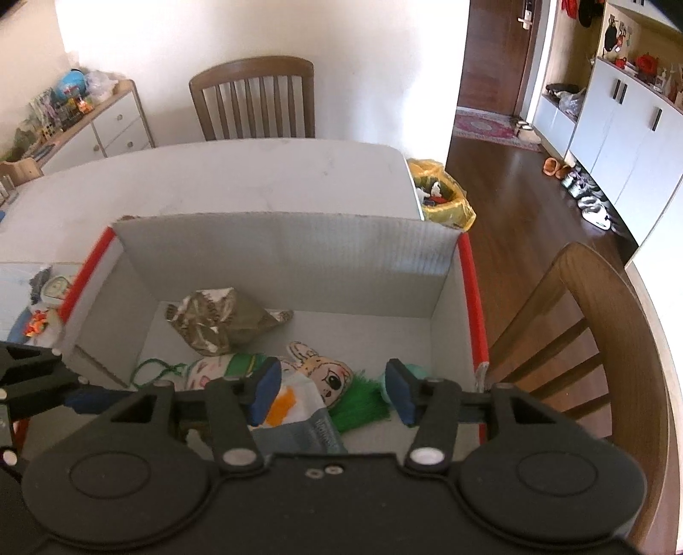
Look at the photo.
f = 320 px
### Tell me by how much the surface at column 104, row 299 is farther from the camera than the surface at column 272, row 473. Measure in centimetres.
roughly 15.7 cm

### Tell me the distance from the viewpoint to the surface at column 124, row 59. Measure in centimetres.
roughly 80.8 cm

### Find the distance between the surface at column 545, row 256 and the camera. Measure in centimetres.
roughly 133.0 cm

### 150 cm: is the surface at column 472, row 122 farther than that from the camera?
yes

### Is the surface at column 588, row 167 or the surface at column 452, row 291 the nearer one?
the surface at column 452, row 291

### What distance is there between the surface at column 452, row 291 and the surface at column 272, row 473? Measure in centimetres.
roughly 18.1 cm

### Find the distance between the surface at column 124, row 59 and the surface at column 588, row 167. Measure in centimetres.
roughly 264.1 cm

